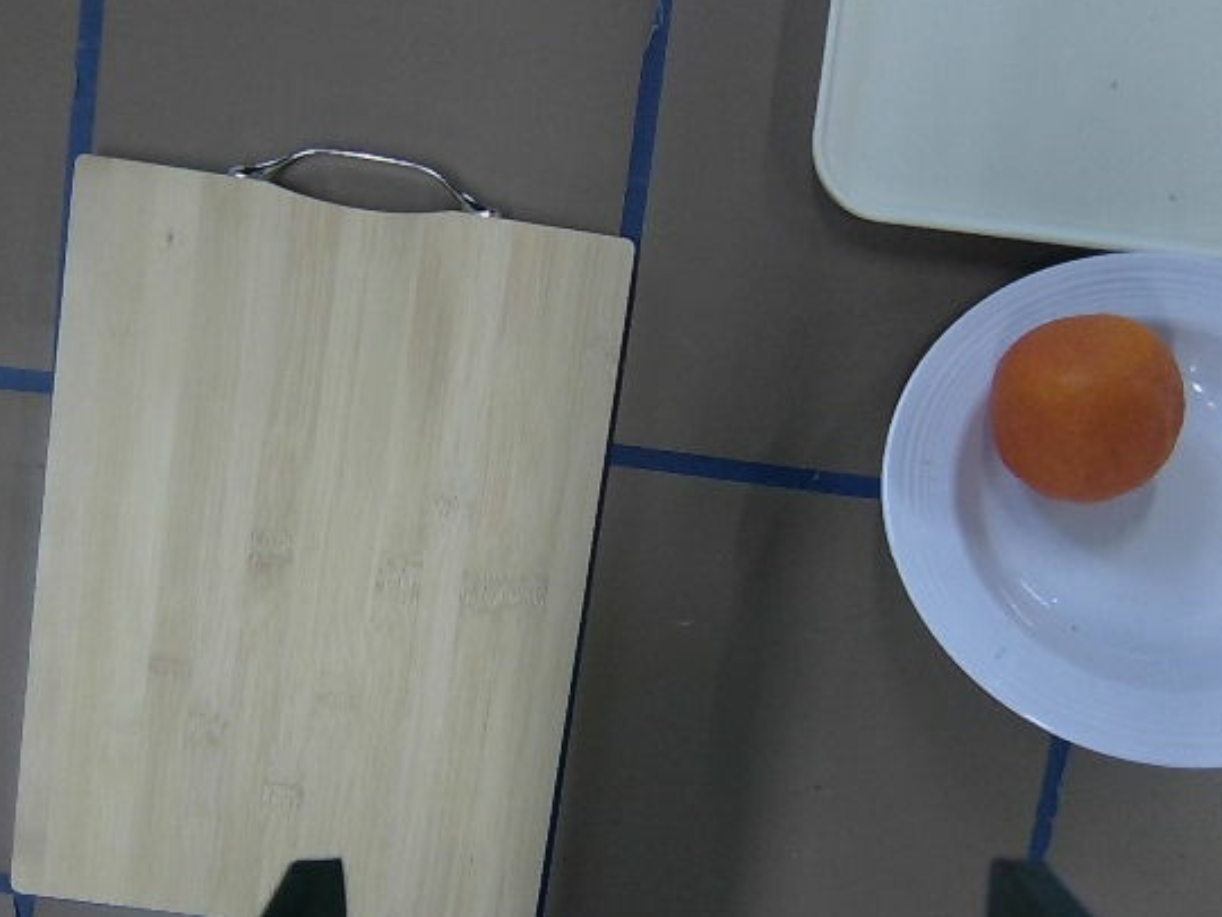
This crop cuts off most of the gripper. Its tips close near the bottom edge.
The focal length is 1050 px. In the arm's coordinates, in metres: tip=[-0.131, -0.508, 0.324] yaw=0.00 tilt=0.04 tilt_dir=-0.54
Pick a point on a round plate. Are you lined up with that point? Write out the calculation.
Round plate: pixel (1128, 621)
Where the gripper would land: (578, 556)
Error right in the picture ≈ 0.262 m
Error up in the picture ≈ -0.037 m
Picture right, in the arm's axes = (cos(yaw), sin(yaw)) = (cos(0.00), sin(0.00)) = (1.000, 0.000)
Picture up, in the arm's axes = (-sin(yaw), cos(yaw)) = (0.000, 1.000)
Move = error right × picture right + error up × picture up = 0.262 × (1.000, 0.000) + (-0.037) × (0.000, 1.000) = (0.262, -0.037) m
Target = tip + move = (-0.131, -0.508) + (0.262, -0.037) = (0.131, -0.545) m
Length of the move = √(0.262² + (-0.037)²) = 0.265 m
Lined up (within 0.02 m)? 0.265 ≥ 0.02, so no
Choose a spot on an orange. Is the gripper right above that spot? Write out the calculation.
Orange: pixel (1089, 401)
Where the gripper would land: (578, 556)
Error right in the picture ≈ 0.212 m
Error up in the picture ≈ 0.069 m
Picture right, in the arm's axes = (cos(yaw), sin(yaw)) = (cos(0.00), sin(0.00)) = (1.000, 0.000)
Picture up, in the arm's axes = (-sin(yaw), cos(yaw)) = (0.000, 1.000)
Move = error right × picture right + error up × picture up = 0.212 × (1.000, 0.000) + 0.069 × (0.000, 1.000) = (0.212, 0.069) m
Target = tip + move = (-0.131, -0.508) + (0.212, 0.069) = (0.081, -0.439) m
Length of the move = √(0.212² + 0.069²) = 0.223 m
Lined up (within 0.02 m)? 0.223 ≥ 0.02, so no
